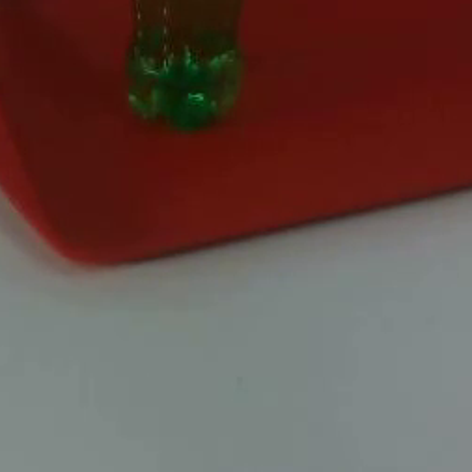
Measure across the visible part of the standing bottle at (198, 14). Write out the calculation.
Real size: about 5.3 cm
Endpoints: (133, 14), (239, 14)
Apparent size = 239 - 133 = 106 px
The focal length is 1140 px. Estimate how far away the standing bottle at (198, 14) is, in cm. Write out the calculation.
Distance from the camera = focal length * real size / apparent size = 1140 * 5.3 / 106 = 57.0 cm
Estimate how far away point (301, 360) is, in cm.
51.6
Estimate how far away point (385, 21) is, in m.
0.68
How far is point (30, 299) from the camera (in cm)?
54.4
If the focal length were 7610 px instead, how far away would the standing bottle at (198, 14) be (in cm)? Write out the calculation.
Distance from the camera = focal length * real size / apparent size = 7610 * 5.3 / 106 = 380.5 cm
